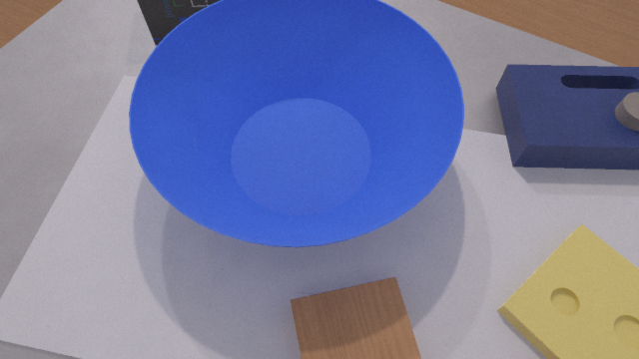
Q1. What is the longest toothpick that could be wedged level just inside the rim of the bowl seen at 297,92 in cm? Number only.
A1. 25.1

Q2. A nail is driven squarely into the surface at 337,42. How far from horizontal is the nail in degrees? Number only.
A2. 38

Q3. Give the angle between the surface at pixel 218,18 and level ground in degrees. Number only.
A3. 66

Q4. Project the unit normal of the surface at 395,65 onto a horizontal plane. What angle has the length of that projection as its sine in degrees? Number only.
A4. 54

